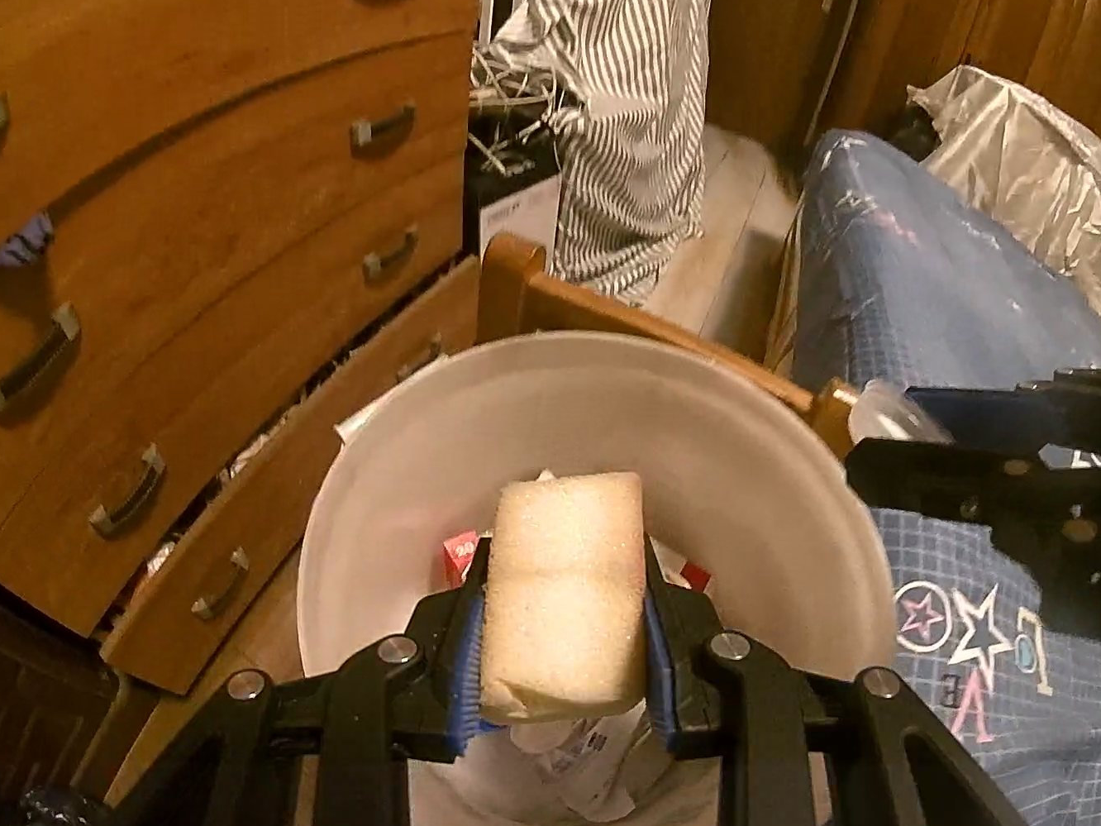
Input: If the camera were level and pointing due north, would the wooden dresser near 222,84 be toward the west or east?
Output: west
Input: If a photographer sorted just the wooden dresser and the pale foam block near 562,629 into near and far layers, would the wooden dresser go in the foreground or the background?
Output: the background
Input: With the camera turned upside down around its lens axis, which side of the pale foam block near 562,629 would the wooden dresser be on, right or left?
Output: right
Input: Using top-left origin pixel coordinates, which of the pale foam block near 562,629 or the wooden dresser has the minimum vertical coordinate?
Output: the wooden dresser
